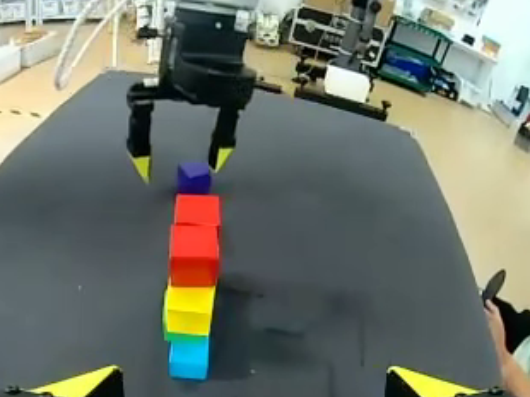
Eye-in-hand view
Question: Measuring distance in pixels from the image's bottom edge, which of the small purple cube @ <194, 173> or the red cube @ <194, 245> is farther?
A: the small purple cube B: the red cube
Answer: A: the small purple cube

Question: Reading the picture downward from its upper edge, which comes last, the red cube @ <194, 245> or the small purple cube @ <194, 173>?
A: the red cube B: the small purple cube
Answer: A: the red cube

